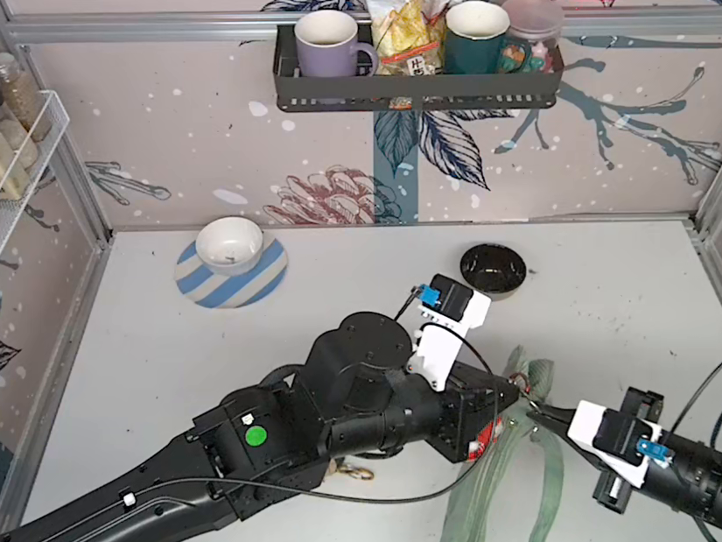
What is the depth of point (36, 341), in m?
1.106
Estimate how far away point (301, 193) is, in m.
1.233
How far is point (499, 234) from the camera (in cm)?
122.1
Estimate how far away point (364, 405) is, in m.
0.468
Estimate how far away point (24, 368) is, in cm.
102.1
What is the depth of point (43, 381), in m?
1.076
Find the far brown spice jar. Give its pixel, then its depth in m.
(31, 106), 0.880 m
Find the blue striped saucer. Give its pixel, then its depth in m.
(205, 285), 1.140 m
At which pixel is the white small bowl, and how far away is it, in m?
(231, 244), 1.161 m
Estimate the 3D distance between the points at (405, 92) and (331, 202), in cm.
39.5
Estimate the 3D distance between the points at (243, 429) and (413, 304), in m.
0.170
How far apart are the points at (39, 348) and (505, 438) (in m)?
0.853
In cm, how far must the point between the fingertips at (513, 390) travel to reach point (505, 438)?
5.9
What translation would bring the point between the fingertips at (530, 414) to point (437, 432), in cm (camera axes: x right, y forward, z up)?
-9.0, -4.0, -0.6
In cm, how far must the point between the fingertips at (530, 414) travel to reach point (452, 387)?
10.5
